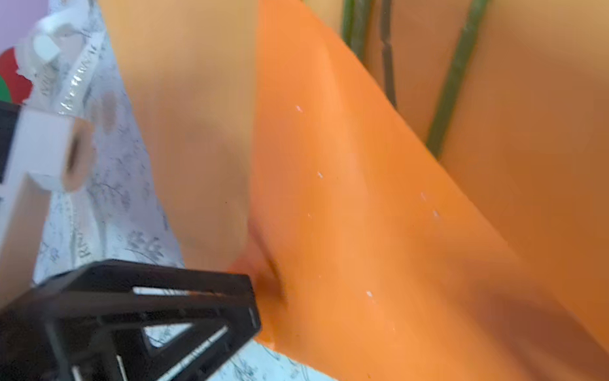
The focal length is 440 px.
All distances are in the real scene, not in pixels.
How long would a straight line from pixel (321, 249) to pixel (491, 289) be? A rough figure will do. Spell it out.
three inches
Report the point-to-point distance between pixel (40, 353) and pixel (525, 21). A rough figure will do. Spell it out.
eight inches
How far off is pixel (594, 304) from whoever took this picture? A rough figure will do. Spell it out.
five inches
